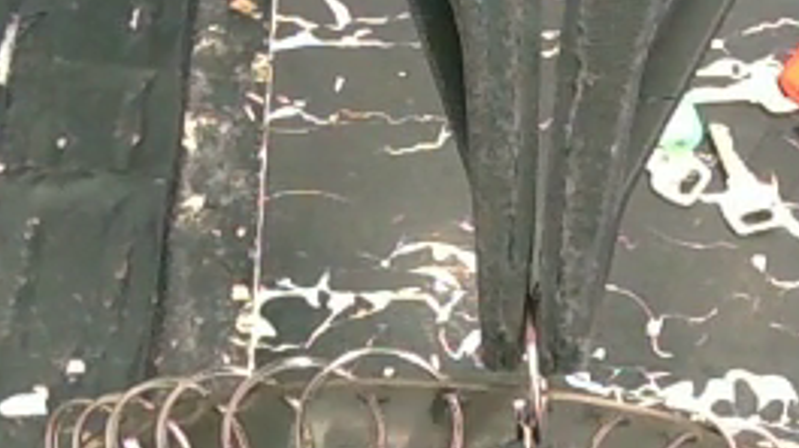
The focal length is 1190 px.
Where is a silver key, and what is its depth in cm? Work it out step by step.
Position in the image: (755, 204)
Opposite edges: (709, 129), (766, 229)
Span in the image = sqrt((766 - 709)**2 + (229 - 129)**2) = 115 px
Real span ~ 4.9 cm
Distance from the camera = focal length * real span / span in the image = 1190 * 4.9 / 115 = 50.7 cm
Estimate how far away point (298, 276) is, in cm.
42.6
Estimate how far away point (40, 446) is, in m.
0.379
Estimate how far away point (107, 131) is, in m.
0.438
